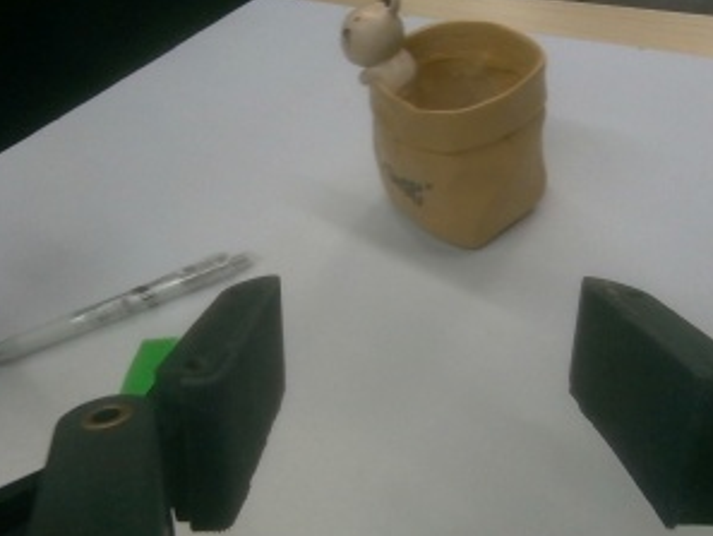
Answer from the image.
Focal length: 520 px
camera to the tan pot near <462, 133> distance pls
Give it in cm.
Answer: The tan pot near <462, 133> sits about 20.0 cm away.
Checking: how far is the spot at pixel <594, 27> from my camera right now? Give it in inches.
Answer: The spot at pixel <594, 27> sits about 15.7 in away.
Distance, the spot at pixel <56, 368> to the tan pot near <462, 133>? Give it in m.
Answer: About 0.224 m, straight-line.
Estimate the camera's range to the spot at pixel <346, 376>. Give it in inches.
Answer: The depth is 8.6 in.
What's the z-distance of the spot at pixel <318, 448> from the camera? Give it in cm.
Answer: Estimated at 20.1 cm.
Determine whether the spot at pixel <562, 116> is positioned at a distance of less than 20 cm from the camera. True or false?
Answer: False
